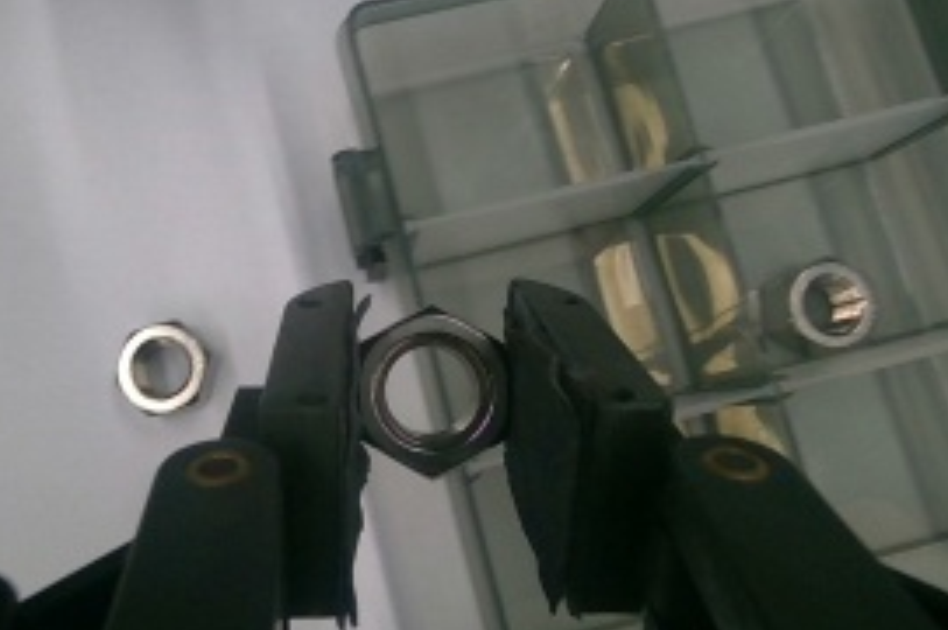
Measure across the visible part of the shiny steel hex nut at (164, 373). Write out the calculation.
Physical size ≈ 2.0 cm
Edges: (143, 331), (181, 406)
Size in the image = √((181 − 143)² + (406 − 331)²) = 84 px
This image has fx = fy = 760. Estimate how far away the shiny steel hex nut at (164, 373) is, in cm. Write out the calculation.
Distance = focal length × physical size / size in the image = 760 × 2.0 / 84 = 18.1 cm
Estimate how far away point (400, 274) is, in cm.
15.6
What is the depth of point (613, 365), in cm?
7.9
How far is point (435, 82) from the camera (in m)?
0.201
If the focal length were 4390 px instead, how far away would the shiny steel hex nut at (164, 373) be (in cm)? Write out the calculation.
Distance = focal length × physical size / size in the image = 4390 × 2.0 / 84 = 104.5 cm
